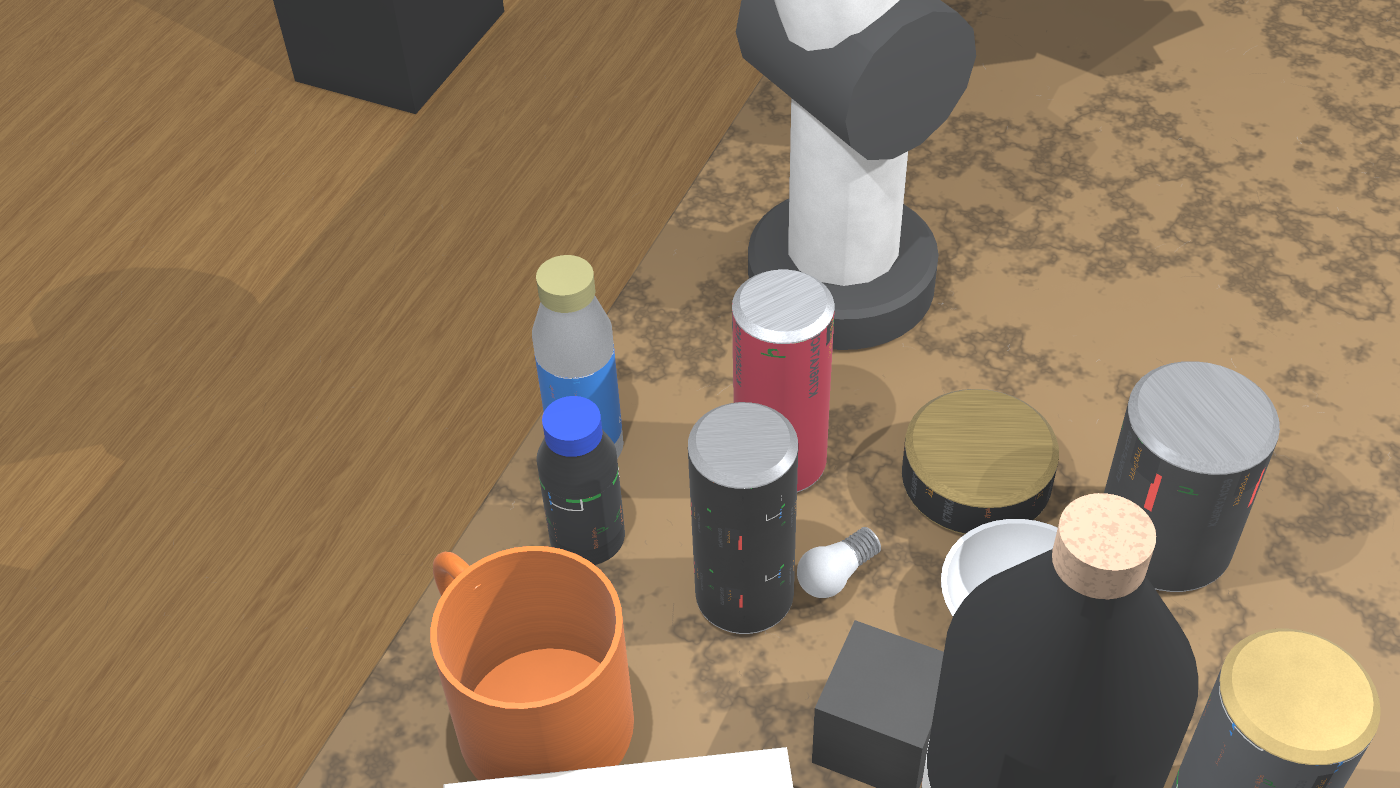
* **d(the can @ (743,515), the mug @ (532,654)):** 0.15 m
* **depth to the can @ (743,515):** 0.76 m
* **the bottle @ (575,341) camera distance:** 0.84 m
